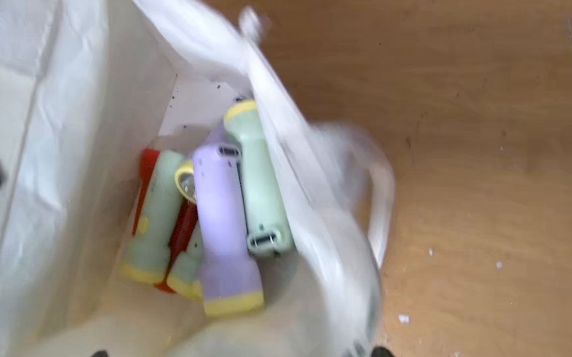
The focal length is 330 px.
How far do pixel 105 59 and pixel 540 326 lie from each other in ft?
1.15

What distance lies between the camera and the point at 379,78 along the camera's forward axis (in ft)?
1.18

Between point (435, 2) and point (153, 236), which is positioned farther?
point (435, 2)

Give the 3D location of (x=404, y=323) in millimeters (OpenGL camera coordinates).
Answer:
(94, -113, -298)

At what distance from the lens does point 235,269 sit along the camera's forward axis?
228mm

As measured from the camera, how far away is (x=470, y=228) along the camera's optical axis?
1.003 feet

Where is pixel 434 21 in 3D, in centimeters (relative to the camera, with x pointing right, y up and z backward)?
(14.1, 14.4, -36.0)

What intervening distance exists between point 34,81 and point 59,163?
4.5 centimetres

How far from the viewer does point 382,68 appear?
14.19 inches

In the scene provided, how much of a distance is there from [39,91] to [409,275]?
0.991 feet

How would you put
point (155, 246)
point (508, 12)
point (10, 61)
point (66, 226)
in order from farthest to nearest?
1. point (508, 12)
2. point (155, 246)
3. point (66, 226)
4. point (10, 61)

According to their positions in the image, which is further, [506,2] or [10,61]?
[506,2]

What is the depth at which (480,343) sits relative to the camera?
0.929 feet

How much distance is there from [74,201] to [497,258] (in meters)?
0.32

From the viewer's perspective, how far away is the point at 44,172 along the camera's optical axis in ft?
0.56

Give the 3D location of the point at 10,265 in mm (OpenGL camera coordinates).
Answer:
(-152, -45, -158)

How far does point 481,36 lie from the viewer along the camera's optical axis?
0.34 metres

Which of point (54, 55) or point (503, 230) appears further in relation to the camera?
point (503, 230)

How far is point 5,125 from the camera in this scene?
0.15 meters

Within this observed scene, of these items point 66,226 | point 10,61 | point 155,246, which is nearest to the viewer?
point 10,61

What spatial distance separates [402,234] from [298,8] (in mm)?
268

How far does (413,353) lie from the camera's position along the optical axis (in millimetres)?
291

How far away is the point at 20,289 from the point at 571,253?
1.233 feet
